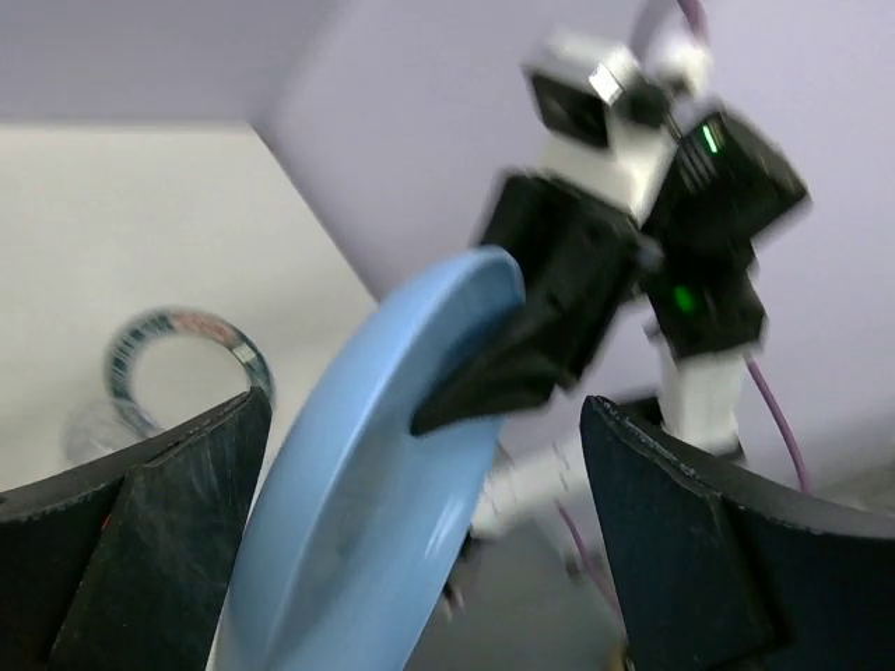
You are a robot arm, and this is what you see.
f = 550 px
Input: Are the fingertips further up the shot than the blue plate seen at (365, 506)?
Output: Yes.
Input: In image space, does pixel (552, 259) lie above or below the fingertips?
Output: Above.
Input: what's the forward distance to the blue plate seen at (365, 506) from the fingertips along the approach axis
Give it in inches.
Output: Approximately 0.4 inches.
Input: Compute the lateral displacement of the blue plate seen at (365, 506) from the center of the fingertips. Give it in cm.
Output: 2.8 centimetres to the left.
